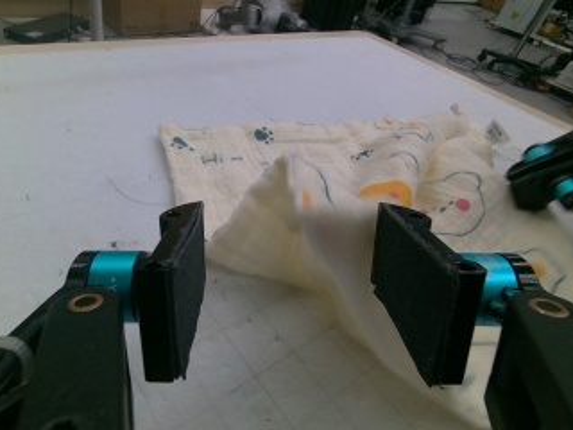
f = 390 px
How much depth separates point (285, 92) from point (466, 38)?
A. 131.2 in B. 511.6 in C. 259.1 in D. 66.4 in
A
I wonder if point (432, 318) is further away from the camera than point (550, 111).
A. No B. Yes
A
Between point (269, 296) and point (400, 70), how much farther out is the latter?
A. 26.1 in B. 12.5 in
B
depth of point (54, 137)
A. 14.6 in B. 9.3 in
B
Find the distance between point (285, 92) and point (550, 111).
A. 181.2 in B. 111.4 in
B
